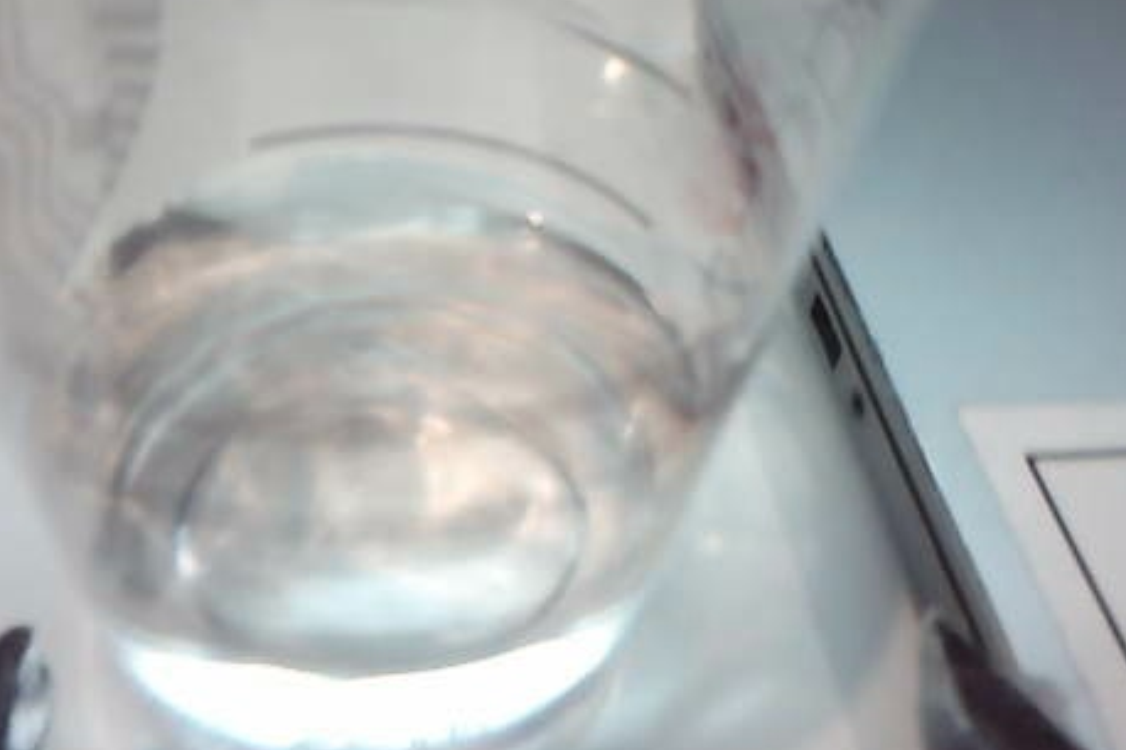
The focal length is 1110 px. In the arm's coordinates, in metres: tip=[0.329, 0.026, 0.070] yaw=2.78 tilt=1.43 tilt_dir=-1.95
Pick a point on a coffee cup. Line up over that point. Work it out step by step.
Coffee cup: at (421, 318)
Spot straight below the gripper: below the image
Gap right in the image: about -0.015 m
Gap up in the image: about 0.079 m
Image right, in the arm's axes = (cos(yaw), sin(yaw)) = (cos(2.78), sin(2.78)) = (-0.935, 0.354)
Image up, in the arm's axes = (-sin(yaw), cos(yaw)) = (-0.354, -0.935)
Move = gap right * image right + gap up * image up = -0.015 * (-0.935, 0.354) + 0.079 * (-0.354, -0.935) = (-0.014, -0.079) m
Goal = tip + move = (0.329, 0.026) + (-0.014, -0.079) = (0.315, -0.053) m
Distance to move = sqrt((-0.014)^2 + (-0.079)^2) = 0.080 m
Lined up to begin with (within 0.02 m)? 0.080 >= 0.02, so no
